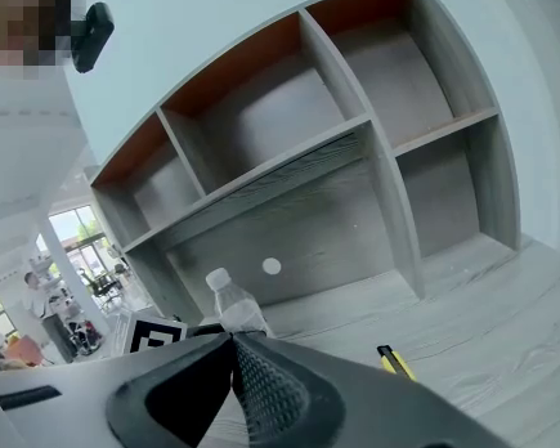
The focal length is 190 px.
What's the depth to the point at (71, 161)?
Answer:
164.2cm.
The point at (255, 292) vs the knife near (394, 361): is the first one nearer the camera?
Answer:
No.
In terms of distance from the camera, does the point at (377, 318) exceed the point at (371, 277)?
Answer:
No.
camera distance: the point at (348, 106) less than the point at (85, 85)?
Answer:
Yes.
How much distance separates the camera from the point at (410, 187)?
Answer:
41.7cm.
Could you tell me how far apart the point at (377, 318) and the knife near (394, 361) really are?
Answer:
11.7cm.
